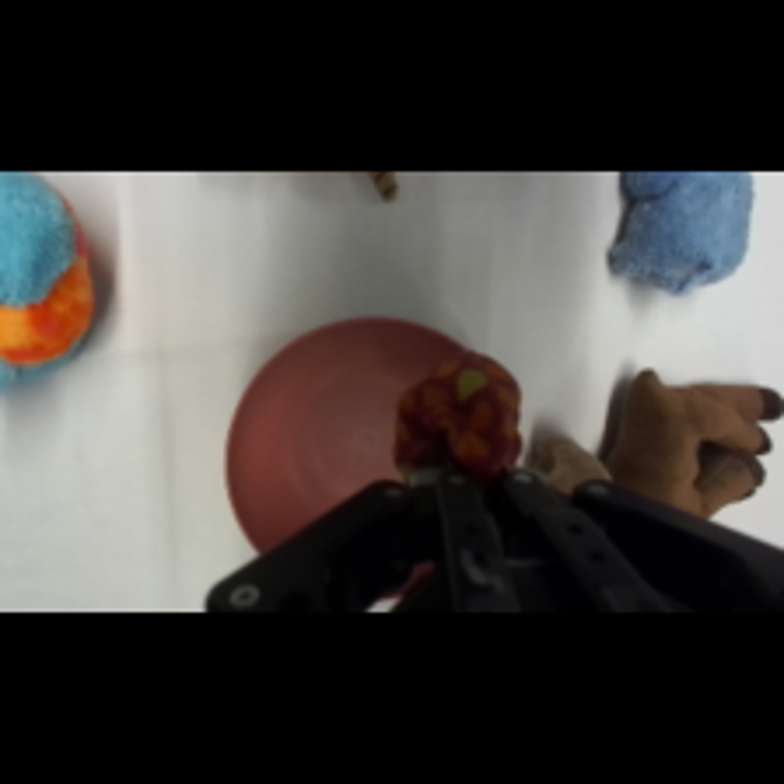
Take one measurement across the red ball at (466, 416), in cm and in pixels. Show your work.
True size ≈ 4.2 cm
Edge pixels: (397, 416), (519, 416)
Size in the image = 519 - 397 = 122 px
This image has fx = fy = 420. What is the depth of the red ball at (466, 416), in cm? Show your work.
Depth = focal length * true size / size in the image = 420 * 4.2 / 122 = 14.5 cm
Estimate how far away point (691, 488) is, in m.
0.30
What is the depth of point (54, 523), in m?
0.29
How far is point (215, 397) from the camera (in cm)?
29.6
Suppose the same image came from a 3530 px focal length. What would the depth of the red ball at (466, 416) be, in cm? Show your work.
Depth = focal length * true size / size in the image = 3530 * 4.2 / 122 = 121.5 cm
